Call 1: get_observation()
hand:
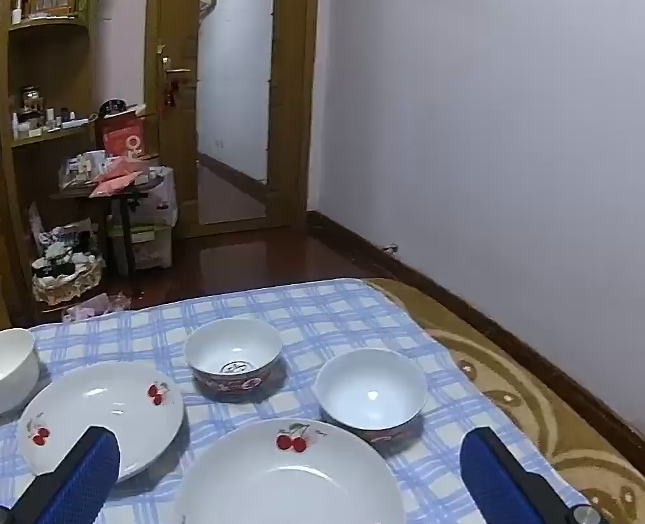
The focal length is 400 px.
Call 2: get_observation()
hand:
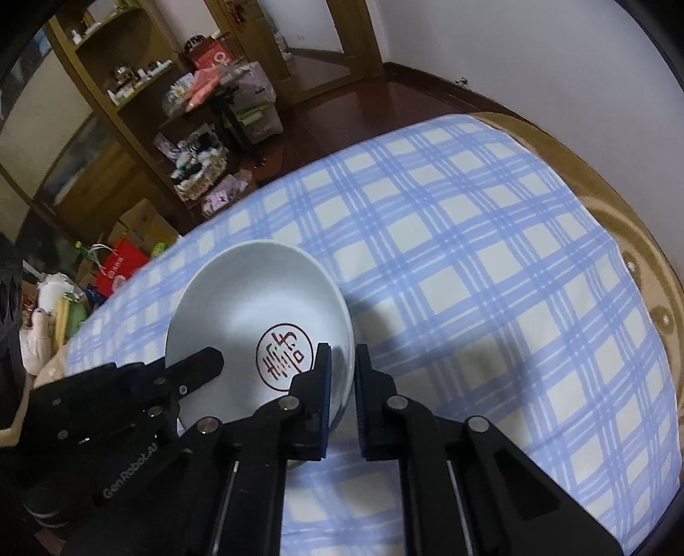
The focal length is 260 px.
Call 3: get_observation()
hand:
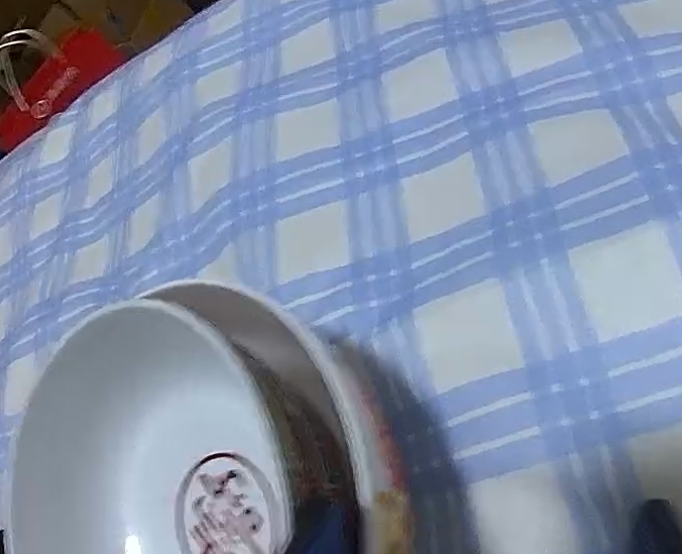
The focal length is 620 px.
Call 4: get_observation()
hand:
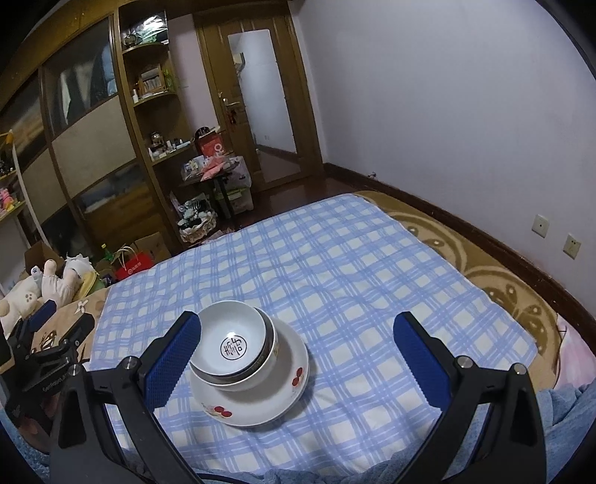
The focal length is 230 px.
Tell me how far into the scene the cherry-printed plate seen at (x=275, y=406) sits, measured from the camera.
approx. 25.1 cm

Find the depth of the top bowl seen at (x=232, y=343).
approx. 30.9 cm

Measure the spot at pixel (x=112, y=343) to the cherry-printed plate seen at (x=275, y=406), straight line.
approx. 45.3 cm

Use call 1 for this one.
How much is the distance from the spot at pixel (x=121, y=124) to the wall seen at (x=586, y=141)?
approx. 182.6 cm

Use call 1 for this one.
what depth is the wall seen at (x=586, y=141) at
approx. 97.9 cm

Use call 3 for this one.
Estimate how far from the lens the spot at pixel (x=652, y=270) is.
approx. 16.4 cm

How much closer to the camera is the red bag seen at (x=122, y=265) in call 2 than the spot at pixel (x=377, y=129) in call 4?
69.2 cm

